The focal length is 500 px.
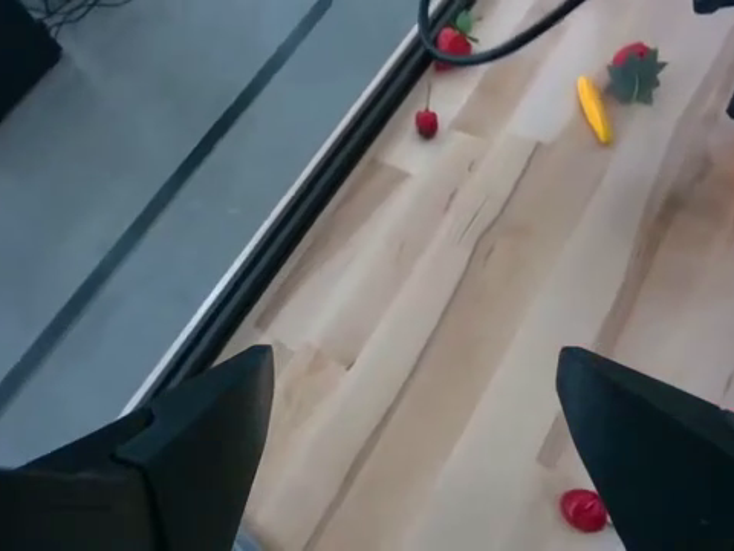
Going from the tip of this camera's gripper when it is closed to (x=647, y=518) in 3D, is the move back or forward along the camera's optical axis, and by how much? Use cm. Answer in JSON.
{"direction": "back", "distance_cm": 3.2}

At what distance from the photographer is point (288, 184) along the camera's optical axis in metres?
1.553

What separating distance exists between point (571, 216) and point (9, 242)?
2.030 m

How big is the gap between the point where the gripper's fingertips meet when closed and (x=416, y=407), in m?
0.227

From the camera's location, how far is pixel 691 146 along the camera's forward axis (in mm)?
359

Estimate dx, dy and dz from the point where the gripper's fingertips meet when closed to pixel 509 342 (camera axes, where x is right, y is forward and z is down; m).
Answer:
(0.084, 0.220, 0.024)

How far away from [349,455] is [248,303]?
0.141 m

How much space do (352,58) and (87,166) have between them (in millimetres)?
1064

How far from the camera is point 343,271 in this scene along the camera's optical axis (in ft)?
1.261

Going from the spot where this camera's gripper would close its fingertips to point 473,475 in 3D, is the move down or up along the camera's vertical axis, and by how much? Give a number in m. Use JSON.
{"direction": "down", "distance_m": 0.102}

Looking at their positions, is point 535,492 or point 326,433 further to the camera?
point 326,433

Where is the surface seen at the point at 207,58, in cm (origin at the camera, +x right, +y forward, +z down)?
(-63.2, 196.4, -85.6)

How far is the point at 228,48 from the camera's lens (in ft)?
6.424

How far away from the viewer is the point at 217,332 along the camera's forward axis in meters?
0.374

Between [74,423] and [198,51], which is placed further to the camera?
[198,51]

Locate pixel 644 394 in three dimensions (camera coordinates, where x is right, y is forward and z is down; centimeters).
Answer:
(4.5, 7.9, 1.9)

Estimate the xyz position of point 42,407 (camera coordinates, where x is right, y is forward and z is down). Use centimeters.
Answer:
(-94.6, 143.4, 38.5)

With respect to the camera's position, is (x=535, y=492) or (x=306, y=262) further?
(x=306, y=262)

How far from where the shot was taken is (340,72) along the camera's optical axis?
172.5 centimetres

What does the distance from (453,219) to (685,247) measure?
159mm

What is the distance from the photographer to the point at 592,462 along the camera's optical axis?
0.092 m

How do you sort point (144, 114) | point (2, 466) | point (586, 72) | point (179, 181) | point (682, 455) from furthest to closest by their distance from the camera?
point (144, 114) → point (179, 181) → point (2, 466) → point (586, 72) → point (682, 455)

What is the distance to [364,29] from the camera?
1.790 meters

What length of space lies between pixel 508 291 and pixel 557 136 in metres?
0.140

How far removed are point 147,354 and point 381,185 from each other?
1227 millimetres

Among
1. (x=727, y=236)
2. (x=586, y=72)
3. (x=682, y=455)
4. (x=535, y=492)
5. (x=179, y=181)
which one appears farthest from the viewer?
(x=179, y=181)

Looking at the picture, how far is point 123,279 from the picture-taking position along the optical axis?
5.158ft
